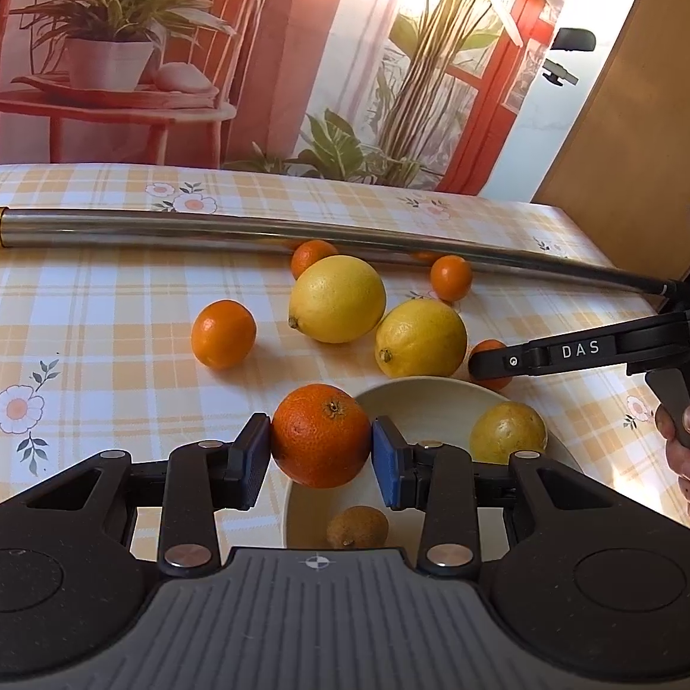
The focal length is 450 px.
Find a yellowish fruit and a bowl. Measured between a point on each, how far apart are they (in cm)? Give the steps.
Yellowish fruit: pixel (420, 339), depth ≈ 25.8 cm
Bowl: pixel (427, 406), depth ≈ 25.9 cm
Difference across the image ≈ 4.1 cm
Depth difference = 25.9 − 25.8 = 0.1 cm
Distance = √(difference across the image² + depth difference²) = √(4.1² + 0.1²) = 4.1 cm
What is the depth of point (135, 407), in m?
0.223
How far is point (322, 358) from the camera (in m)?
0.286
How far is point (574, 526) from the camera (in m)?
0.061
